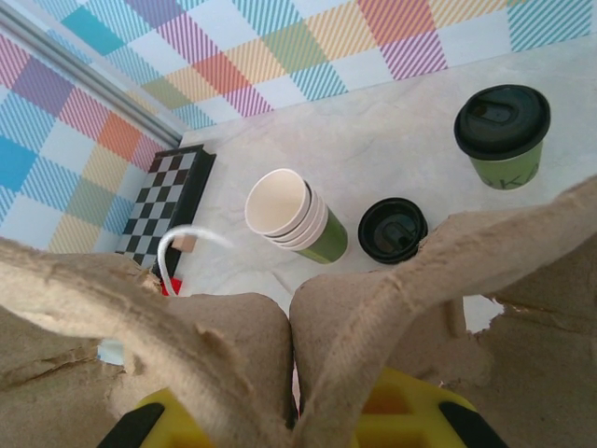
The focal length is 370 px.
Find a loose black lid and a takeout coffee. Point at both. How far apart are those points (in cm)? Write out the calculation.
Loose black lid: at (393, 230), depth ≈ 49.8 cm
Takeout coffee: at (504, 140), depth ≈ 35.9 cm
Gap in the image plane ≈ 11.6 cm
Depth gap = 49.8 - 35.9 = 13.9 cm
Straight-line distance = √(gap in the image plane² + depth gap²) = √(11.6² + 13.9²) = 18.1 cm
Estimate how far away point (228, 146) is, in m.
0.82
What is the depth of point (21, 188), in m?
0.70
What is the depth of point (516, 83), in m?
0.51
